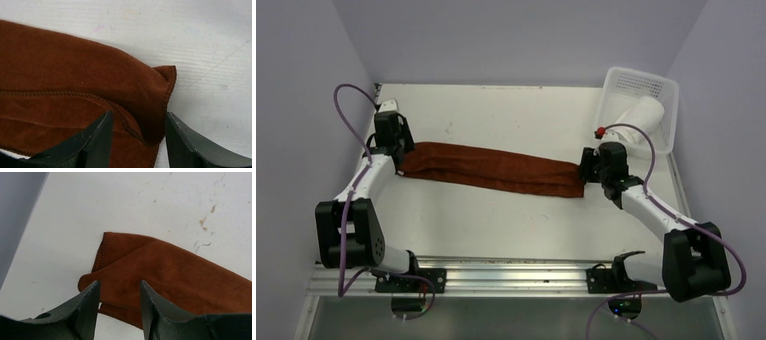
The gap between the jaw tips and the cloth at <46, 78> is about 14.1 centimetres.
